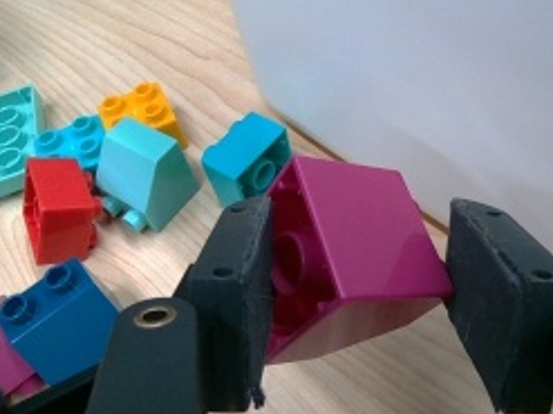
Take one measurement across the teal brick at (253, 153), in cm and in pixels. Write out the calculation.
Actual span ≈ 3.8 cm
Edges: (214, 189), (284, 126)
Span in pixels = √((284 - 214)² + (189 - 126)²) = 94 px
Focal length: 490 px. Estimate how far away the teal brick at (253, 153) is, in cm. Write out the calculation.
Depth = focal length × actual span / span in pixels = 490 × 3.8 / 94 = 19.8 cm
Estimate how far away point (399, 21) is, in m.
0.13
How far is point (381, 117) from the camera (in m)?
0.16
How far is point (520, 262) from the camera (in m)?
0.08
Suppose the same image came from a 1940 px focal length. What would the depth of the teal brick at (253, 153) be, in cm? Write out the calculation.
Depth = focal length × actual span / span in pixels = 1940 × 3.8 / 94 = 78.4 cm
